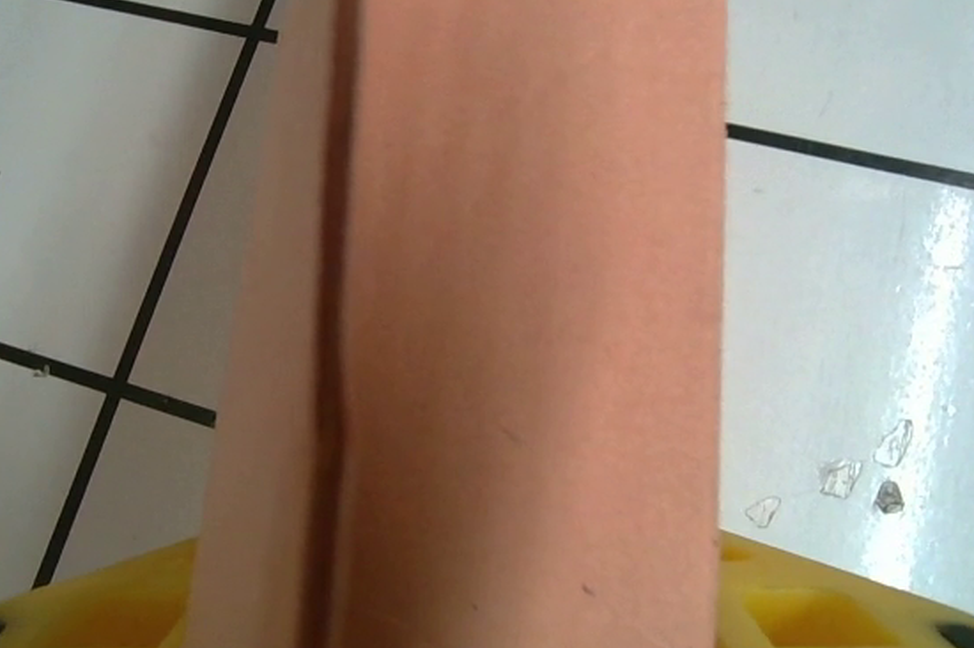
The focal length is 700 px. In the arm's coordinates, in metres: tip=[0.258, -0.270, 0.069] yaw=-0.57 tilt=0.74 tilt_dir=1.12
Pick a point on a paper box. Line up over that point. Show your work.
Paper box: pixel (512, 275)
Where the gripper would land: (465, 551)
Error right in the picture: about 0.009 m
Error up in the picture: about 0.025 m
Picture right, in the arm's axes = (cos(yaw), sin(yaw)) = (cos(-0.57), sin(-0.57)) = (0.842, -0.540)
Picture up, in the arm's axes = (-sin(yaw), cos(yaw)) = (0.540, 0.842)
Move = error right * picture right + error up * picture up = 0.009 * (0.842, -0.540) + 0.025 * (0.540, 0.842) = (0.021, 0.016) m
Target = tip + move = (0.258, -0.270) + (0.021, 0.016) = (0.279, -0.254) m
Length of the move = sqrt(0.021^2 + 0.016^2) = 0.026 m
Lined up to begin with (within 0.02 m)? 0.026 >= 0.02, so no
